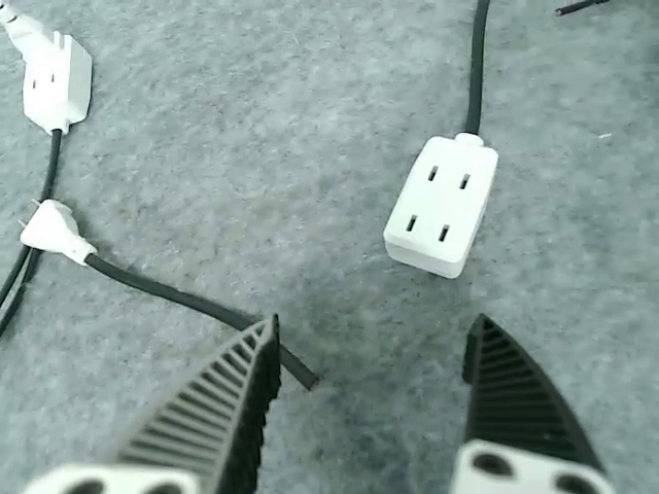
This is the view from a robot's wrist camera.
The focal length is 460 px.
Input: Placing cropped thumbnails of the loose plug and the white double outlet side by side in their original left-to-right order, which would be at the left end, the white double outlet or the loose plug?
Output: the loose plug
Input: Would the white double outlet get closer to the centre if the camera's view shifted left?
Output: no
